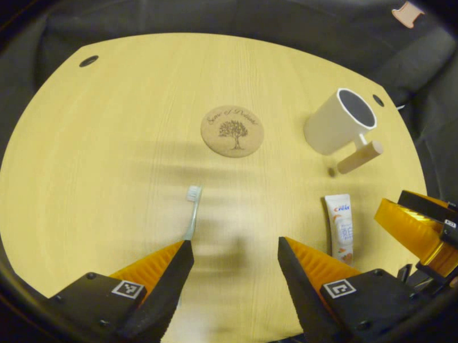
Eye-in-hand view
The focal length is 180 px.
Question: Estimate the distance from the camera to the toothbrush @ (x=194, y=189). Use inches. Number only.
Answer: 8.9

Question: For a two-finger grasp, how wide is the round cork coaster @ (x=232, y=130)? Use inches. Number only.
Answer: 3.7

Question: Of the white cup @ (x=338, y=125) and the round cork coaster @ (x=232, y=130), which lies nearer to the camera?
Answer: white cup

